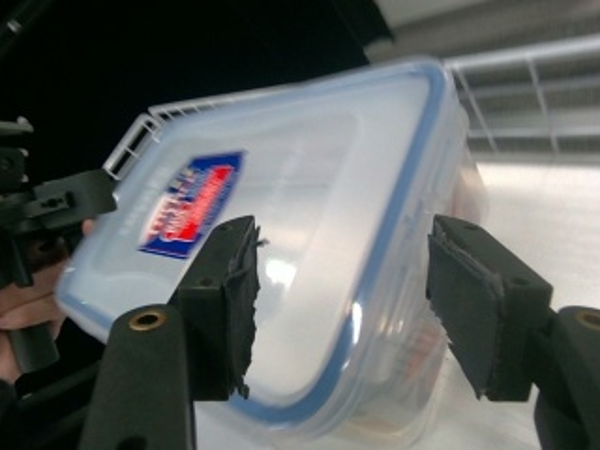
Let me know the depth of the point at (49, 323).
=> approx. 274 millimeters
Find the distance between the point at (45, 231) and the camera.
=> approx. 252 millimeters
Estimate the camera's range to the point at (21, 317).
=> approx. 252 millimeters
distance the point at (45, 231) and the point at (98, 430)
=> approx. 246 millimeters
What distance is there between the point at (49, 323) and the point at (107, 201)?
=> approx. 111 millimeters
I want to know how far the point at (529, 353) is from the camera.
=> approx. 72 millimeters
